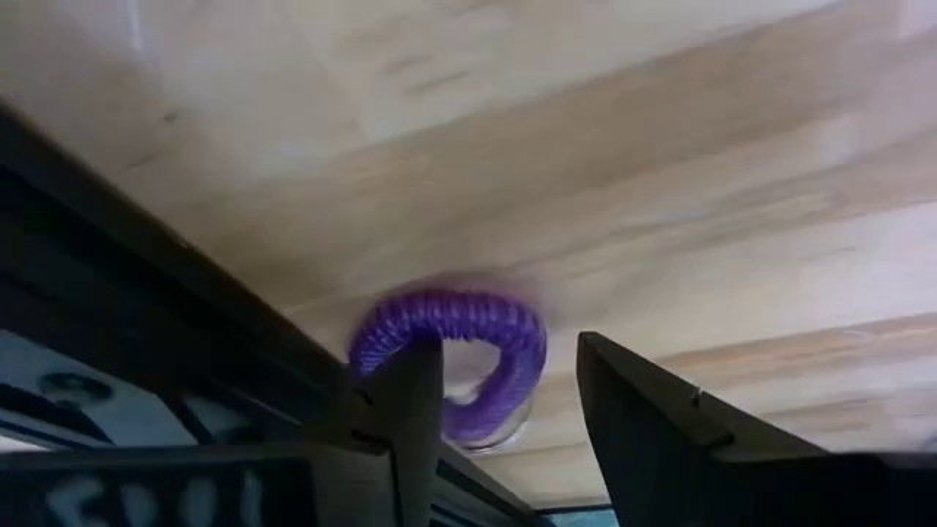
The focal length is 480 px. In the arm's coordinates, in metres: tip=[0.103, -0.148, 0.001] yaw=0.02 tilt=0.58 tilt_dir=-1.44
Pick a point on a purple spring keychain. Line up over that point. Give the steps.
Purple spring keychain: at (504, 325)
Going straight down, the gripper lands at: (516, 350)
Gap right in the image ~ -0.004 m
Gap up in the image ~ 0.016 m
Image right, in the arm's axes = (cos(yaw), sin(yaw)) = (cos(0.02), sin(0.02)) = (1.000, 0.020)
Image up, in the arm's axes = (-sin(yaw), cos(yaw)) = (-0.020, 1.000)
Move = gap right * image right + gap up * image up = -0.004 * (1.000, 0.020) + 0.016 * (-0.020, 1.000) = (-0.004, 0.016) m
Target = tip + move = (0.103, -0.148) + (-0.004, 0.016) = (0.099, -0.132) m
Length of the move = sqrt((-0.004)**2 + 0.016**2) = 0.016 m
Lined up already (within 0.02 m)? 0.016 < 0.02, so yes
